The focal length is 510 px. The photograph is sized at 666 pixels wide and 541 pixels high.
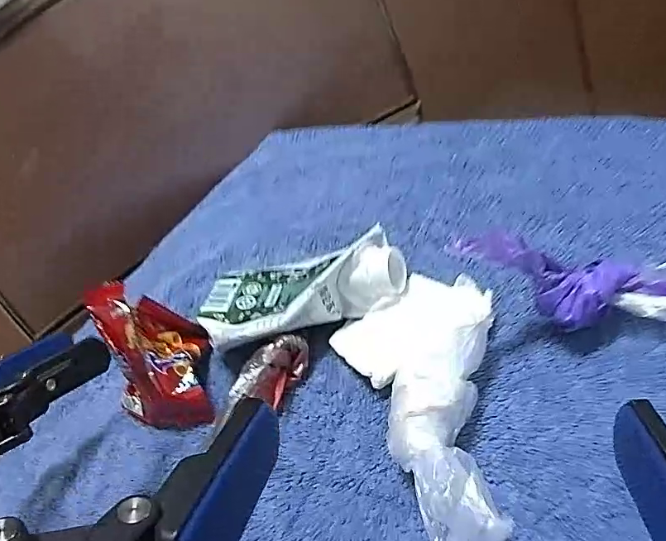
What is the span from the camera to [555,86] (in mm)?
665

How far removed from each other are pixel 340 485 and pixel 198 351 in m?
0.130

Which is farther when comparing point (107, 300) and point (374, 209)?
point (374, 209)

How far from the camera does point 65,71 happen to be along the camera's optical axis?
0.450 metres

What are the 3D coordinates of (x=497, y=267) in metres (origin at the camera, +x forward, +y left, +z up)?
(0.265, -0.088, 0.002)

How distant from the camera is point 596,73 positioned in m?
0.679

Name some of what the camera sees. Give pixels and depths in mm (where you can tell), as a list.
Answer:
- clear plastic bag (447, 466)
- tissue (430, 325): 240 mm
- small foil wrapper (273, 366): 256 mm

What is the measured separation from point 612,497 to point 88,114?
1.800ft

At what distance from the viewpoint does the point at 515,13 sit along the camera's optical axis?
1.937ft

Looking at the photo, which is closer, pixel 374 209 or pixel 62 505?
pixel 62 505

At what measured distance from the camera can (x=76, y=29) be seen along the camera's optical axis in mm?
435

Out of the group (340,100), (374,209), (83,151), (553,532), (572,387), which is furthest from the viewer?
(340,100)

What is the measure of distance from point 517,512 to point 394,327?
0.366ft

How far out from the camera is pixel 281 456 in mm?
235

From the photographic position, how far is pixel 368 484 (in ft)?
0.668

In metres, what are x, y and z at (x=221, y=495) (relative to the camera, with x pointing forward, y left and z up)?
(0.087, 0.022, -0.041)

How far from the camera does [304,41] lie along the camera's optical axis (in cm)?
52.8

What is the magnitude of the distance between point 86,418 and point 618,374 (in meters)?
0.339
